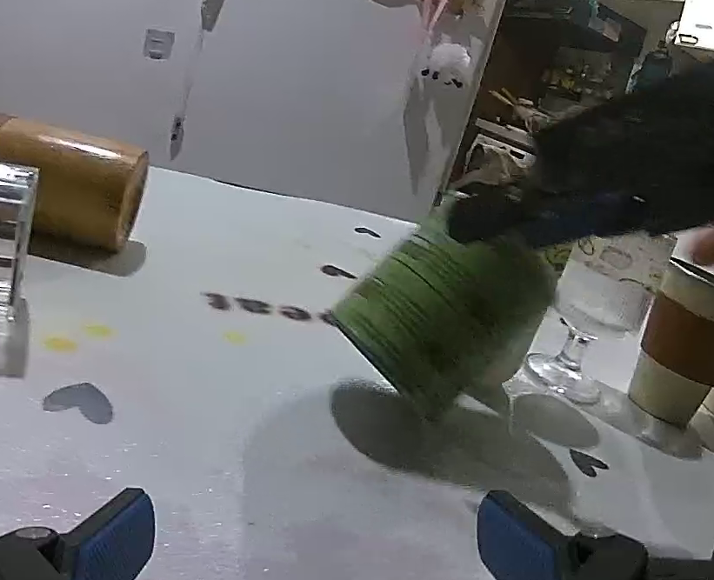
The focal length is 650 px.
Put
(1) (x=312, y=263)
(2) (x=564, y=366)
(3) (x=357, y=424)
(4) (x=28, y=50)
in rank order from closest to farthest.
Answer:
(3) (x=357, y=424)
(2) (x=564, y=366)
(1) (x=312, y=263)
(4) (x=28, y=50)

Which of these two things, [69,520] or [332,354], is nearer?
[69,520]

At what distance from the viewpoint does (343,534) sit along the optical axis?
21.5cm

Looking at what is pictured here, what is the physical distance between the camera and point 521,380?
1.341ft

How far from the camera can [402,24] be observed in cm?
126.9

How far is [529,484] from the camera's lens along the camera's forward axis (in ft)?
0.936

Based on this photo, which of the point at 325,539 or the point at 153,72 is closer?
the point at 325,539

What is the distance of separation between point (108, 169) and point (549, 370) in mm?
313

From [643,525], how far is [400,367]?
14.8 centimetres

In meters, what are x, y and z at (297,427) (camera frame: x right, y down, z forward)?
(-0.025, 0.059, 0.273)

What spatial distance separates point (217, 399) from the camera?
0.899 ft

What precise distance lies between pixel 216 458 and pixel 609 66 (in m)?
3.469

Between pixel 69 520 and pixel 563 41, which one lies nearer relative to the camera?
pixel 69 520

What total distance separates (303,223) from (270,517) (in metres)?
0.436

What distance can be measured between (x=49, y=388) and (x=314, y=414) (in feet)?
0.384

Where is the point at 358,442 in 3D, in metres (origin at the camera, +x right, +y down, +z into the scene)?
(0.001, 0.066, 0.278)

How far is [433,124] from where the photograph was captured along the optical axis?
1.376m

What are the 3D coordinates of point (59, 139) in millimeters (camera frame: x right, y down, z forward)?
(-183, -97, 369)

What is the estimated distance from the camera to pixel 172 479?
21.4 centimetres

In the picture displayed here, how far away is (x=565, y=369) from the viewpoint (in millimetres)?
425

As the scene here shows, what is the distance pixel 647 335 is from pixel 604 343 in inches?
4.99

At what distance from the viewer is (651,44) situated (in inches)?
114.27

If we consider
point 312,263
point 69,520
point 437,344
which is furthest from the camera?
point 312,263
